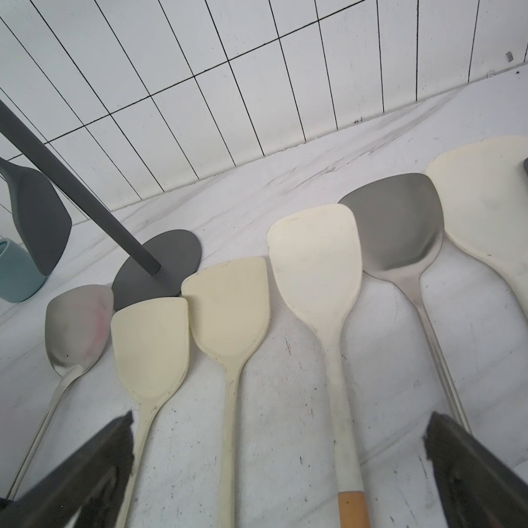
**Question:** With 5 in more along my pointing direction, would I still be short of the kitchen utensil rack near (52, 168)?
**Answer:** Yes.

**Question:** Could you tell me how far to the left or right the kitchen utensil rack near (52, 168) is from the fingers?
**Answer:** That's 22.3 cm to the left.

